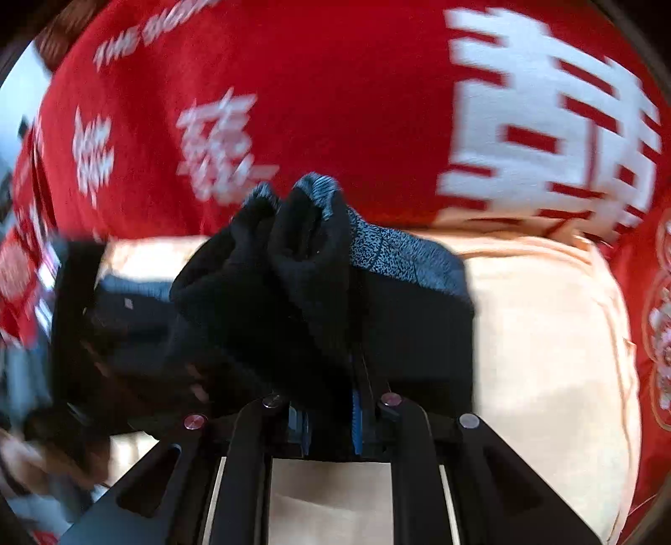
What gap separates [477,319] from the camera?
223mm

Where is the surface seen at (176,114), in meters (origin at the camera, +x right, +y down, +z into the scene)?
(-0.209, -0.236, 0.249)

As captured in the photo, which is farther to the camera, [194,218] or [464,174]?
[194,218]

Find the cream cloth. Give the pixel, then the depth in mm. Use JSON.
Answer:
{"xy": [545, 336], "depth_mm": 194}

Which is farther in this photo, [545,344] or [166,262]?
[166,262]

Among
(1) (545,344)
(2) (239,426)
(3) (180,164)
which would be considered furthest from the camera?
(3) (180,164)

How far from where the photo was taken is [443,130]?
18.6 centimetres

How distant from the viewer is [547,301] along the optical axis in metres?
0.21

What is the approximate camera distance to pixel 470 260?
25.9 cm

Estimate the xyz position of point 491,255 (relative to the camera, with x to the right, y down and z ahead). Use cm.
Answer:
(18.7, -3.6, 25.6)

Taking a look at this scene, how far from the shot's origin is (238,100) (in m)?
0.21

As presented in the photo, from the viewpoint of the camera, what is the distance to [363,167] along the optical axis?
232 millimetres

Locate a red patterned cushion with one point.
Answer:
(659, 315)

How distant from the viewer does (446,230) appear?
0.28m

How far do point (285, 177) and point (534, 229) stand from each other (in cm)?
30.3

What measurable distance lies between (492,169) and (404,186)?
9.2 centimetres

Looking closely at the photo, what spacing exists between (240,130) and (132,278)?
33.6cm

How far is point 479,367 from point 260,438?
0.21 m

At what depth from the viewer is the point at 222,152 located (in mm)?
257

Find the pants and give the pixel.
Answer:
[294,268]
